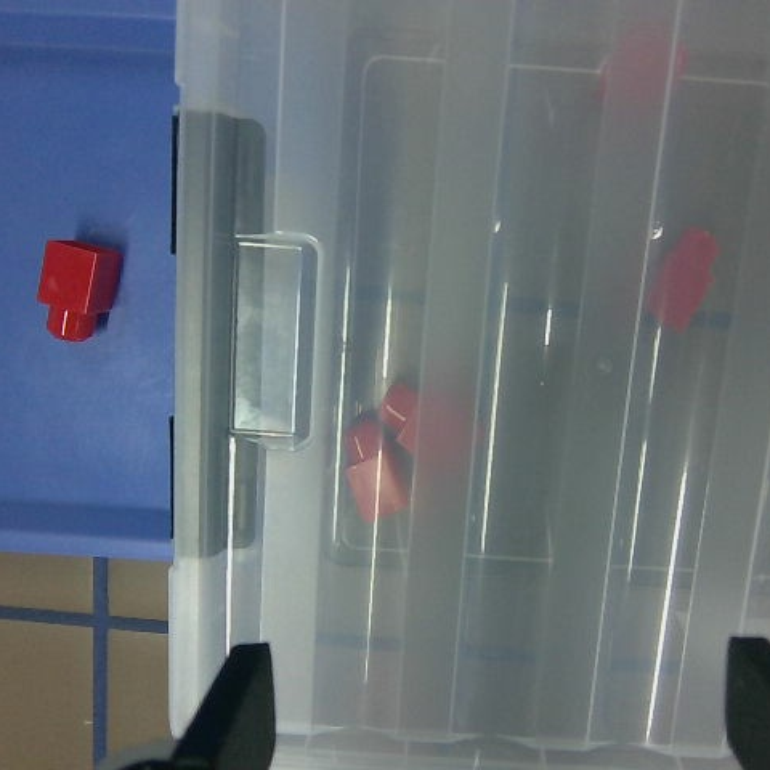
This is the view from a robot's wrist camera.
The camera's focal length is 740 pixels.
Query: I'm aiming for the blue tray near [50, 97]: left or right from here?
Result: Left
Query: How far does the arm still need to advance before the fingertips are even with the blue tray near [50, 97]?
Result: Approximately 300 millimeters
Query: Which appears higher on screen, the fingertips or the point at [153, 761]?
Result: The fingertips
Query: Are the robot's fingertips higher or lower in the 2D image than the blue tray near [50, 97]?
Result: Lower
